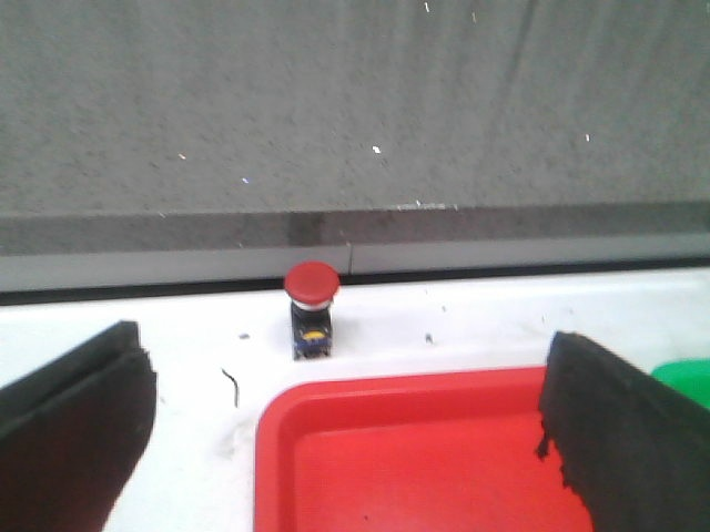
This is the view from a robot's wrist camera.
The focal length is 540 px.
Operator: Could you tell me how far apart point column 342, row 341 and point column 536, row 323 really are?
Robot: 0.168 m
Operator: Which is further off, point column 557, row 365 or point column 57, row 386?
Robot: Point column 557, row 365
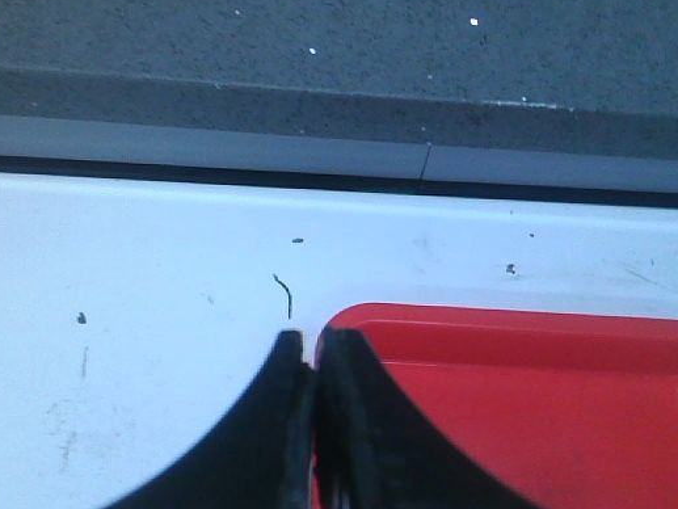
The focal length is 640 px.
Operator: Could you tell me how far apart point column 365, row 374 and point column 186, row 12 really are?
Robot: 0.390 m
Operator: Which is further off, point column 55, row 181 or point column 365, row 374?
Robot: Point column 55, row 181
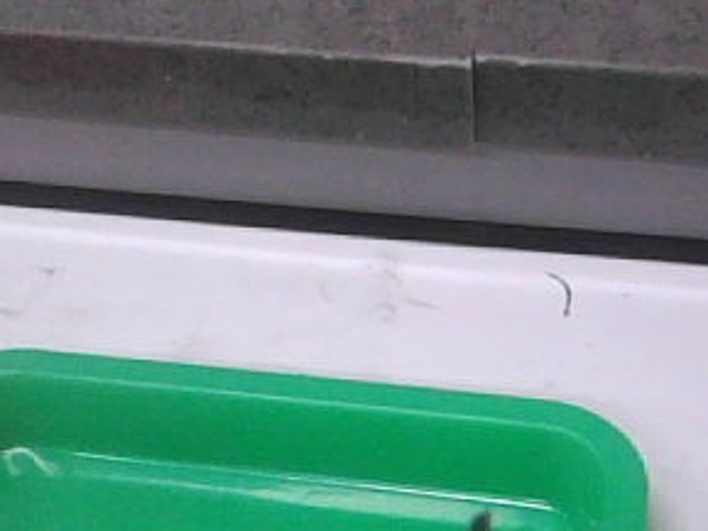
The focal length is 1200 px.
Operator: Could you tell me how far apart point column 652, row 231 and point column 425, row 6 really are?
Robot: 0.134 m
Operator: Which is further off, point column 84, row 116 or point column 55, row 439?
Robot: Point column 84, row 116
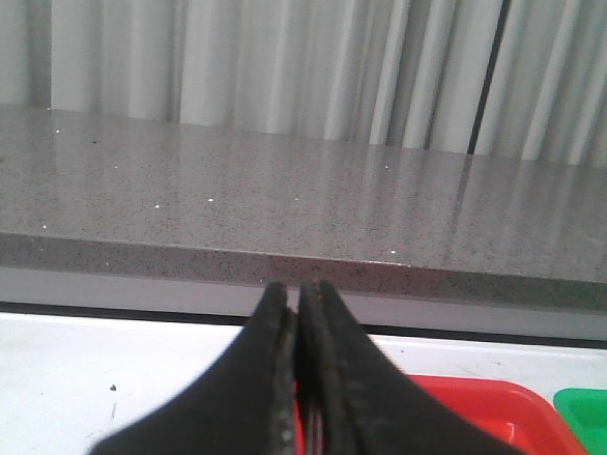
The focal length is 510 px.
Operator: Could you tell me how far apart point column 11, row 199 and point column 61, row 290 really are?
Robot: 0.142 m
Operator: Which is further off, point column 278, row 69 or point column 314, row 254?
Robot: Point column 278, row 69
